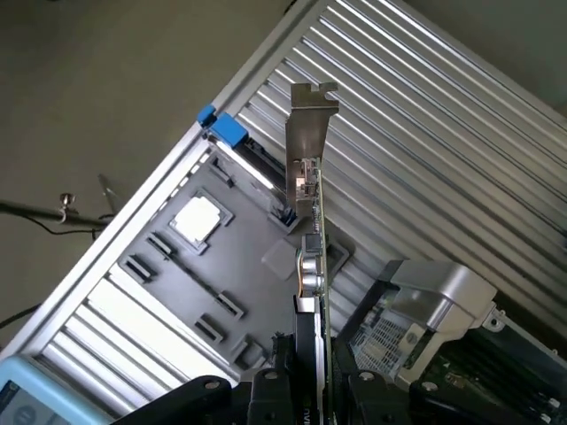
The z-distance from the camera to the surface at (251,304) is 42.4 cm.
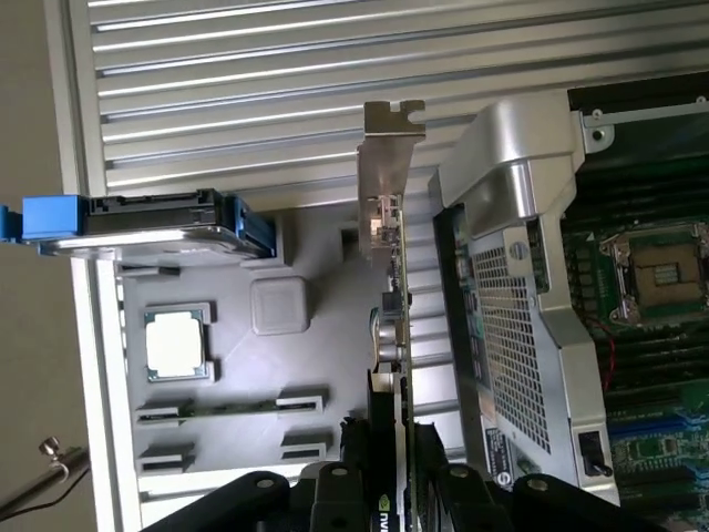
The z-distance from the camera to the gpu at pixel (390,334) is 14.7 cm.
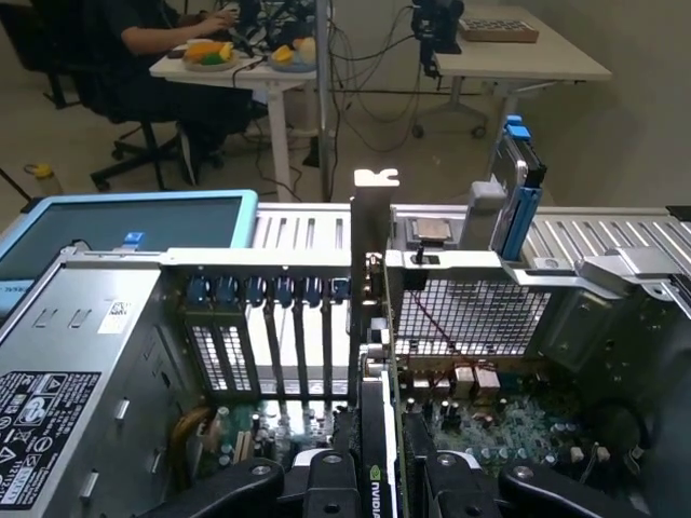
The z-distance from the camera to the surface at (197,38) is 169.8 cm.
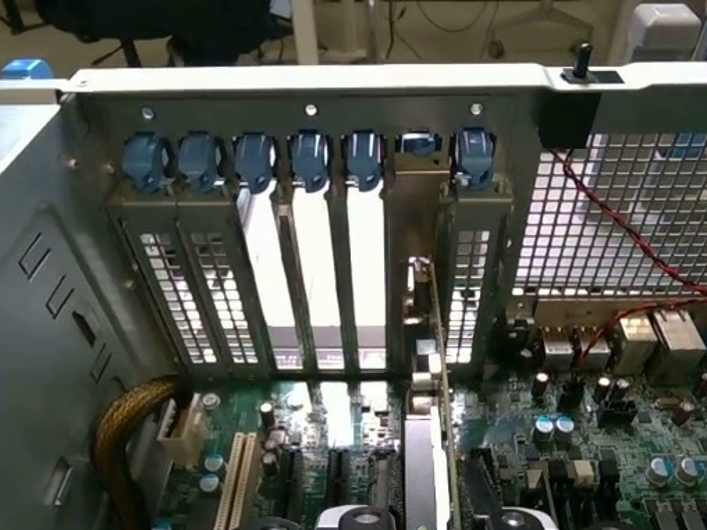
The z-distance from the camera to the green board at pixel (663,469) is 22.2 cm.
